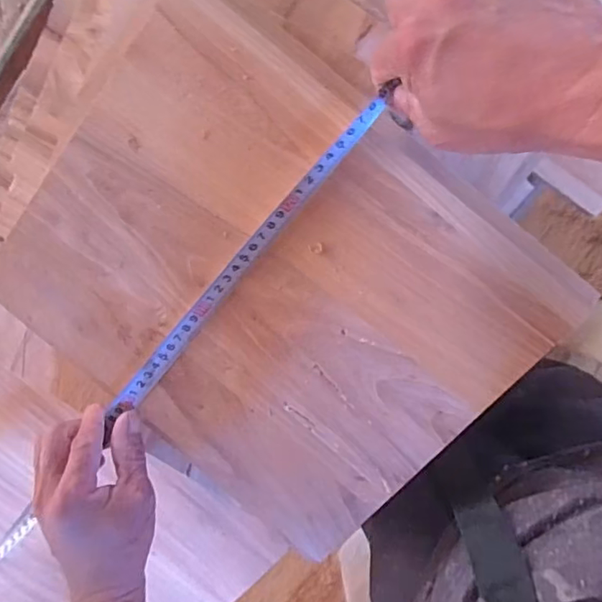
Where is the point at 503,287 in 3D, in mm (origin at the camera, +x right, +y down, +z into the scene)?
(131, -10, 357)

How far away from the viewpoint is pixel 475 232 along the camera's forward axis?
1.153ft

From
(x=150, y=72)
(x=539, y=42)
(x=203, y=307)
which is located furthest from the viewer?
(x=203, y=307)

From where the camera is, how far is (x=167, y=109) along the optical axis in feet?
1.14

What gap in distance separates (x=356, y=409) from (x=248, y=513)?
0.14 metres

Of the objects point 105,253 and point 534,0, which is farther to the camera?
point 105,253

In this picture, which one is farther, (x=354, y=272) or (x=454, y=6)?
(x=354, y=272)

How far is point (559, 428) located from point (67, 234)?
1.701ft

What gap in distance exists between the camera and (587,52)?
224 millimetres

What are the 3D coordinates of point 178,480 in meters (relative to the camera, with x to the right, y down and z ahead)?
(-0.108, 0.156, 0.473)

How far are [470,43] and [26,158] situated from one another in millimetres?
434

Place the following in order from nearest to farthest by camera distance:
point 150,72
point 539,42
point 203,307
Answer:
point 539,42, point 150,72, point 203,307

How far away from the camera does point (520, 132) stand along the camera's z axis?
24.6 centimetres

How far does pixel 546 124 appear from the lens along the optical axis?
0.24m

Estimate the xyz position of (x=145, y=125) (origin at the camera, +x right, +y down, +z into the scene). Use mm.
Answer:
(-107, -121, 353)

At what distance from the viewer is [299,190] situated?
350mm

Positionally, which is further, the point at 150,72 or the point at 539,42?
the point at 150,72

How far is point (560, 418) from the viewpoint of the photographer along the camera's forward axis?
0.60m

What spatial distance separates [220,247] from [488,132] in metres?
0.19

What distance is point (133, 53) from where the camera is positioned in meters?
0.34

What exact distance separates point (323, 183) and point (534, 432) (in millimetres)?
404

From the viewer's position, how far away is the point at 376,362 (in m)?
0.38

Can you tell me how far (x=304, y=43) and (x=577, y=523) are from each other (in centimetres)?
36.2
